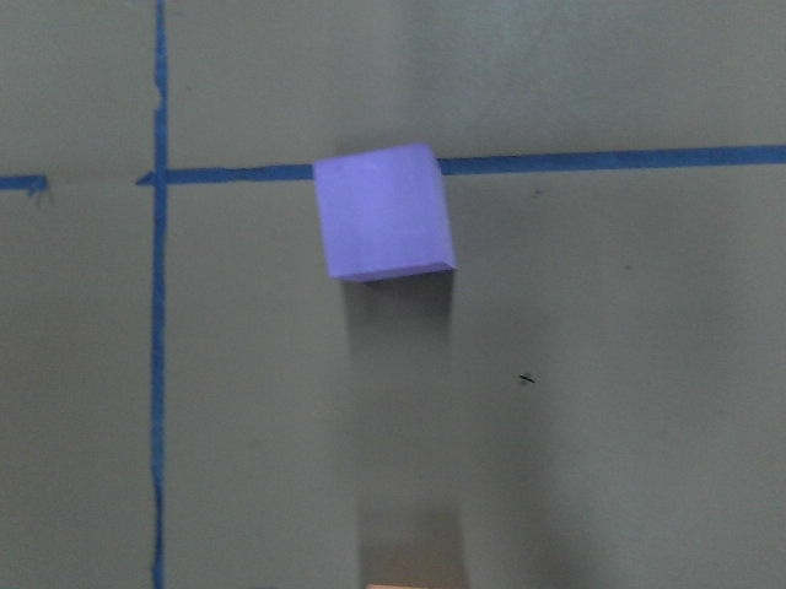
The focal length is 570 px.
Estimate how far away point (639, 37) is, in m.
0.32
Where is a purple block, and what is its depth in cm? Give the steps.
Location: (381, 199)
Edge pixels: (321, 222), (445, 204)
Size in pixels = √((445 − 321)² + (222 − 204)²) = 125 px
Real size ≈ 6.6 cm
Depth = focal length × real size ÷ size in pixels = 570 × 6.6 ÷ 125 = 30.1 cm
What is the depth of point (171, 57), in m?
0.38
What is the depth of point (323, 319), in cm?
35.2
